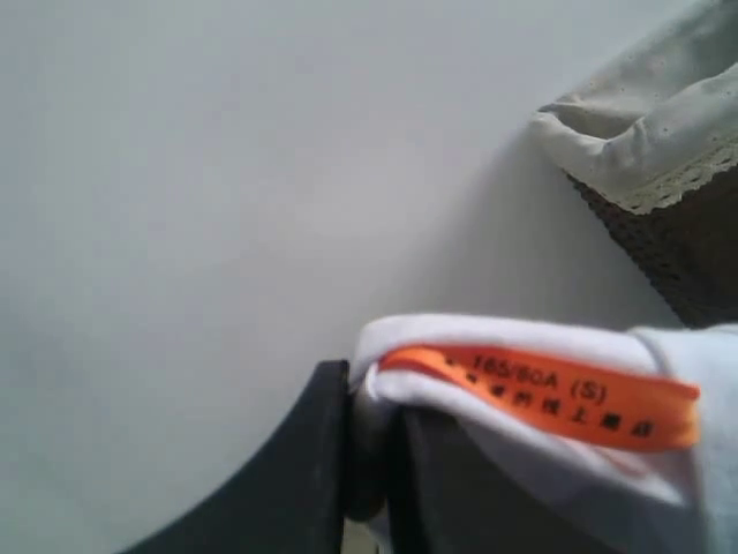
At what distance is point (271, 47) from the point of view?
0.551 metres

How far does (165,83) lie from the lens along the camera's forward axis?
1.814ft

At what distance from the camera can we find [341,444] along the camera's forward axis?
8.3cm

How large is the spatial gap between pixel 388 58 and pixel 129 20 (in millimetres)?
245

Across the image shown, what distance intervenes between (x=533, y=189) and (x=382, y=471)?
22.07 inches

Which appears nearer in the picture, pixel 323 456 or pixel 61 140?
pixel 323 456

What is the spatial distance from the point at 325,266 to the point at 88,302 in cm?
25.6

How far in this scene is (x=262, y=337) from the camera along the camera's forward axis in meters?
0.636

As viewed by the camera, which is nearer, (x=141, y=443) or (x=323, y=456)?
(x=323, y=456)

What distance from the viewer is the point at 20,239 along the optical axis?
0.589m

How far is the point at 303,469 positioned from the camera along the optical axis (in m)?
0.076

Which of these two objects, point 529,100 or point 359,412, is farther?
point 529,100

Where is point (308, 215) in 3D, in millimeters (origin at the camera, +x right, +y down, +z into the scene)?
(-62, -38, 601)

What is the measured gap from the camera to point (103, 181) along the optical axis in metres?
0.576

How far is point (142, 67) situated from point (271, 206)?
7.02 inches

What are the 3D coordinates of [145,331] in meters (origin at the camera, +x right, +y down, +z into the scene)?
(-0.241, 0.088, 0.625)

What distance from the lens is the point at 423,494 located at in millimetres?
71
